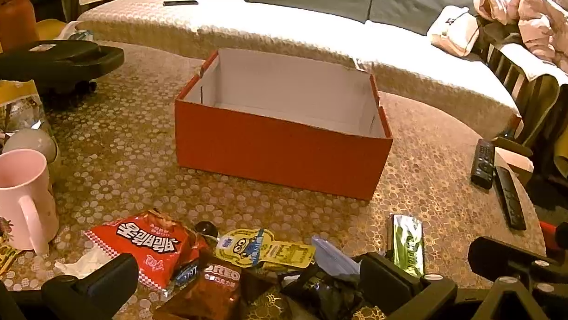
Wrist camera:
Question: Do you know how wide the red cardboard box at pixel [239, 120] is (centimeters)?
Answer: 26.5 cm.

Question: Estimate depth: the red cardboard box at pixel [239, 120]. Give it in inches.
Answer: 16.0 in.

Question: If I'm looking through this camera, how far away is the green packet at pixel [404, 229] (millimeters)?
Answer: 391 mm.

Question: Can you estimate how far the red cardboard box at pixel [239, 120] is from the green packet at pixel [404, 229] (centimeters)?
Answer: 24.1 cm.

